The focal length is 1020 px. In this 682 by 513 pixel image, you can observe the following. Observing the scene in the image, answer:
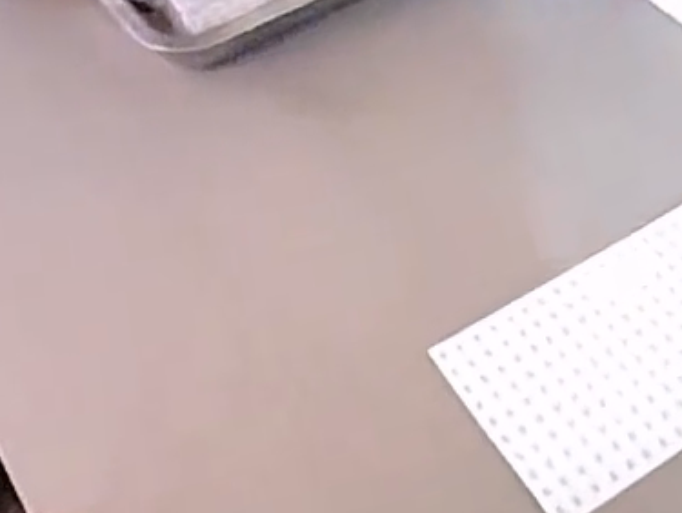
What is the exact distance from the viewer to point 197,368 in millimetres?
857

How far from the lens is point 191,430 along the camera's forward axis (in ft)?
2.876

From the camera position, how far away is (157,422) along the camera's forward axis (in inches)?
34.38

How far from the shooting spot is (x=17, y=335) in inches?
33.55

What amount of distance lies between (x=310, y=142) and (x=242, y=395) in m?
0.224

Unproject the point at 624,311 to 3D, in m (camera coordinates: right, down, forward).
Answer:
(0.168, 0.033, 0.599)

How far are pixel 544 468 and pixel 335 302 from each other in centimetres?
30.9

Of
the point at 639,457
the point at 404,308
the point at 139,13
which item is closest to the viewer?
the point at 639,457

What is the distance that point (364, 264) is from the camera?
0.808 m

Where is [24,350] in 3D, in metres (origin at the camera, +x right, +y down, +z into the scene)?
(-0.251, 0.073, 0.857)

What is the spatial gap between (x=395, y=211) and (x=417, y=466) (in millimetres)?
212

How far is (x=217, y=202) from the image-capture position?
2.602 feet

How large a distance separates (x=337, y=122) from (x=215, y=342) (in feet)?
0.682

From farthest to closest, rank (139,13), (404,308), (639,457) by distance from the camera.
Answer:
(404,308) > (139,13) > (639,457)

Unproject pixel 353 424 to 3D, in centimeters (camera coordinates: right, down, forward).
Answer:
(1.2, 13.6, 85.2)

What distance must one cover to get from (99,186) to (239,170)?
0.107 m

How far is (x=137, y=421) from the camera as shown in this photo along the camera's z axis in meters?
0.871

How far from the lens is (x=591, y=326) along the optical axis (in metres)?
0.595

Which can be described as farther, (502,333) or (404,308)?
(404,308)

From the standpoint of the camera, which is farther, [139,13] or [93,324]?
[93,324]

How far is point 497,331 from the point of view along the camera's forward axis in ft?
1.954

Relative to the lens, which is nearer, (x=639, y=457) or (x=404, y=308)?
(x=639, y=457)

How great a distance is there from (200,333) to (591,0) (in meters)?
0.409
